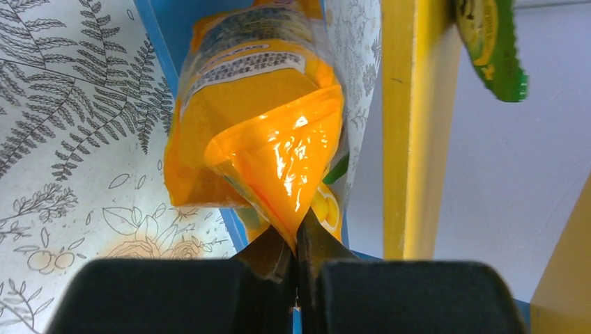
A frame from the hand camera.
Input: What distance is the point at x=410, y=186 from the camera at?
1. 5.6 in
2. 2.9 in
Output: 1.
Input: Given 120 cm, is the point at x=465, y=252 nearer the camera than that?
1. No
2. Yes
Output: 2.
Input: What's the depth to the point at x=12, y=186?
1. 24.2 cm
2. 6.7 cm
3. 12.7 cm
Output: 3.
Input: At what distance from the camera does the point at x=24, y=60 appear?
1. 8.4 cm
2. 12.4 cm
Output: 2.
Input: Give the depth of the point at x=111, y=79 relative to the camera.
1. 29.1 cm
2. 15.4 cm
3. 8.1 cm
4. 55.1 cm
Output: 2.
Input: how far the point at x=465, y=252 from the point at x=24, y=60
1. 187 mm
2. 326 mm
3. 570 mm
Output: 3.
